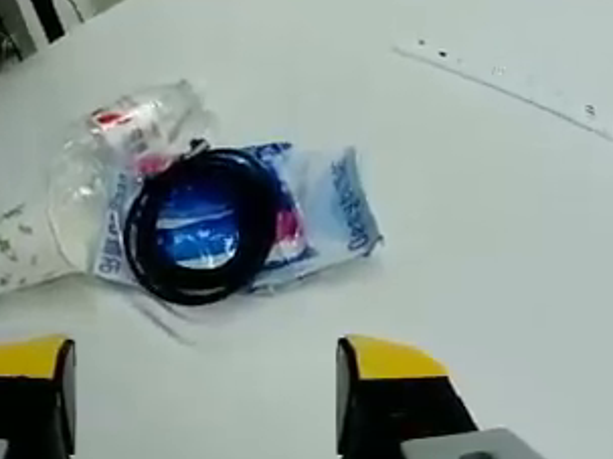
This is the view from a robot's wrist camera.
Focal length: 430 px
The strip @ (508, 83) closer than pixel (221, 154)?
No
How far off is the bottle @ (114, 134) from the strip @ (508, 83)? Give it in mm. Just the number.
422
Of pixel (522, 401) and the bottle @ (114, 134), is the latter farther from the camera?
Yes
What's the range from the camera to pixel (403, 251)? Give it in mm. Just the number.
315
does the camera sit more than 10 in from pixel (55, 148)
Yes
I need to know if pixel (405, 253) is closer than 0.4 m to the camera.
Yes
